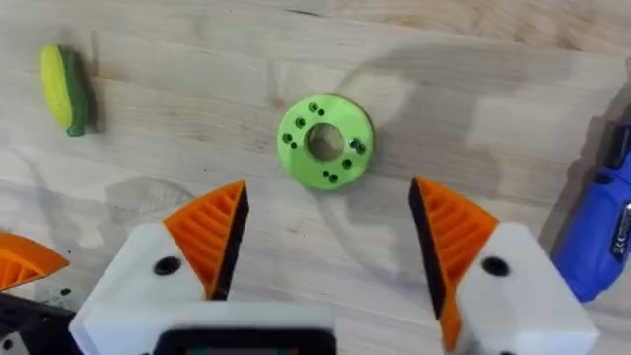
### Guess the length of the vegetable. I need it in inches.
3.6 inches

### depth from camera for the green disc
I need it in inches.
13.8 inches

